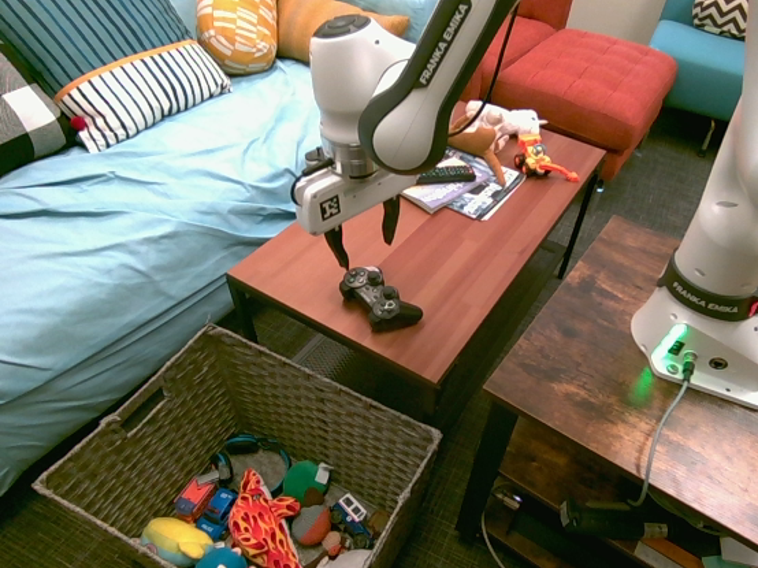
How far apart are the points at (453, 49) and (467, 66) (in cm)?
2.0
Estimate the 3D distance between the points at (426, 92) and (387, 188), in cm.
25.7
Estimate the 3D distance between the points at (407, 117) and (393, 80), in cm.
6.6
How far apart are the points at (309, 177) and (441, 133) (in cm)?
21.1
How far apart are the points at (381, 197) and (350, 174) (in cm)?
8.8
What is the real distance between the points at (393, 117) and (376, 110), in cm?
2.0
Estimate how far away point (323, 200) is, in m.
0.716
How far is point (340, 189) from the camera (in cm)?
72.5
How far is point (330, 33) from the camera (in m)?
0.596
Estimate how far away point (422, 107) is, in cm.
55.0
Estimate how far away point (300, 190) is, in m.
0.698
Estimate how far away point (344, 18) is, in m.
0.620
